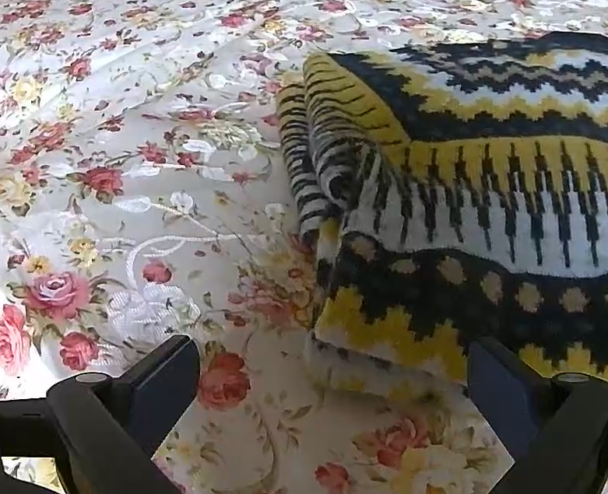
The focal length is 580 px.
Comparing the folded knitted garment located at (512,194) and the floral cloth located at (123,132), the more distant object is the floral cloth.
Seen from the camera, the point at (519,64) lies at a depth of 29.1 cm.
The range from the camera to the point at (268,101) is 34.3 cm.
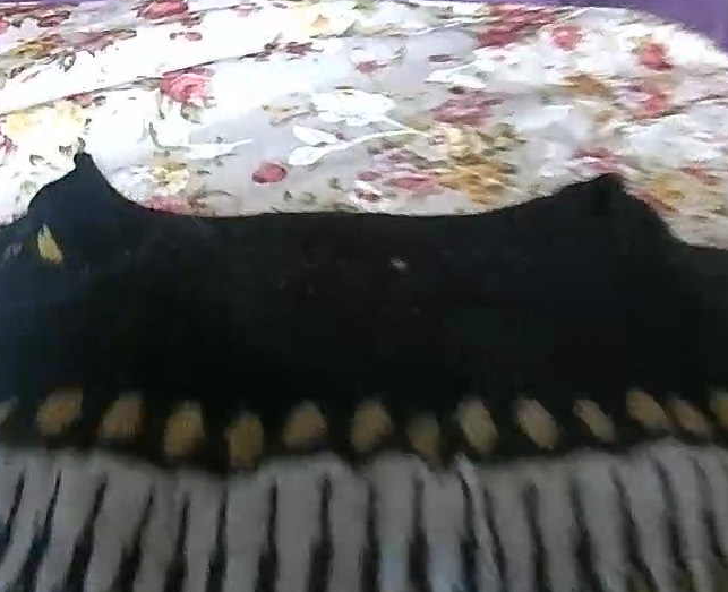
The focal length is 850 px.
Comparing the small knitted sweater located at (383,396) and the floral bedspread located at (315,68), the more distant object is the floral bedspread.
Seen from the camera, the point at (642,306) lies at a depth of 22.6 cm.
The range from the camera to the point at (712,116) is 34.6 cm.
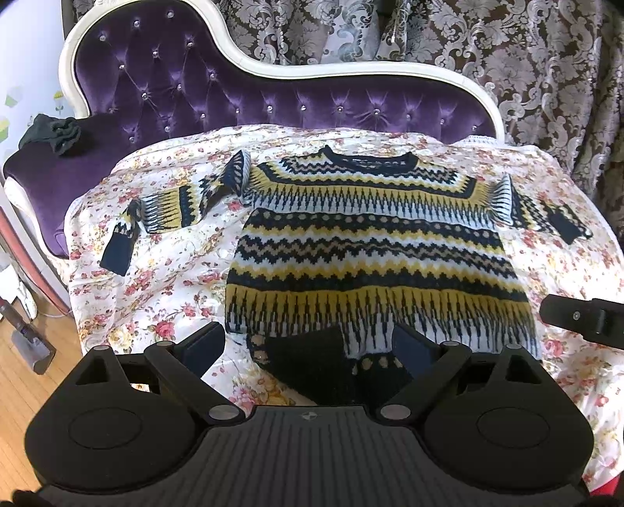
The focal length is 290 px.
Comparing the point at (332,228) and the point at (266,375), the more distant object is the point at (332,228).
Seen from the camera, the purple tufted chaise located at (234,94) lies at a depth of 65.6 cm.
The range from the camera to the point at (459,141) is 65.0 cm.
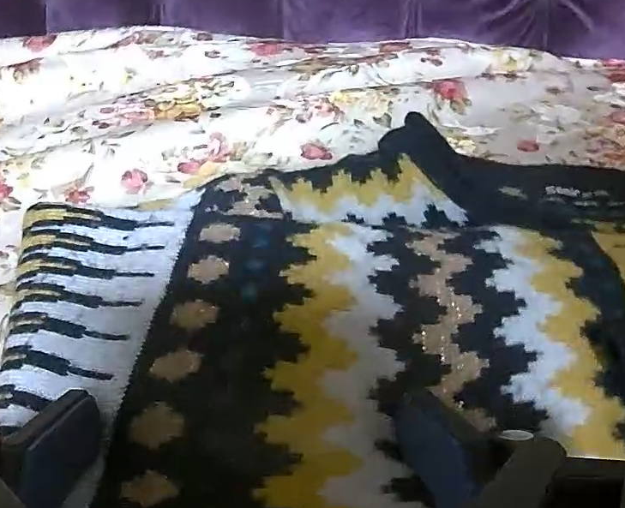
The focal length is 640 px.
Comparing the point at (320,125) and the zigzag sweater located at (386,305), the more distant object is the point at (320,125).
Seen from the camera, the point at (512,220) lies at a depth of 22.5 cm.
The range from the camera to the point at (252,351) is 15.3 cm.
